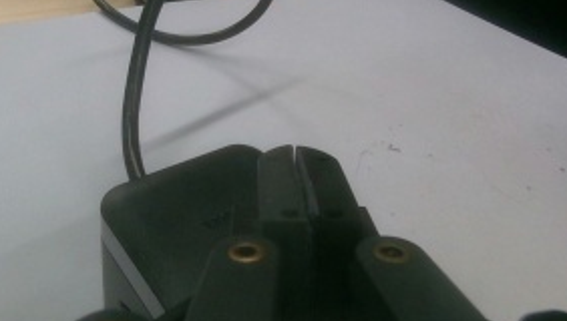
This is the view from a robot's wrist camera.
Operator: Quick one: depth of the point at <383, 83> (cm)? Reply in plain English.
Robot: About 33.8 centimeters from the camera.
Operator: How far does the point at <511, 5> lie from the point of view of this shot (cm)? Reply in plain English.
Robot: About 69.1 centimeters.
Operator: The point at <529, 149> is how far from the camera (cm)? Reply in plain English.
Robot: It's about 31.7 centimeters away.
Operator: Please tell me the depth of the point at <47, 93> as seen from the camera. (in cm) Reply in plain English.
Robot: I'd estimate 22.9 centimeters.
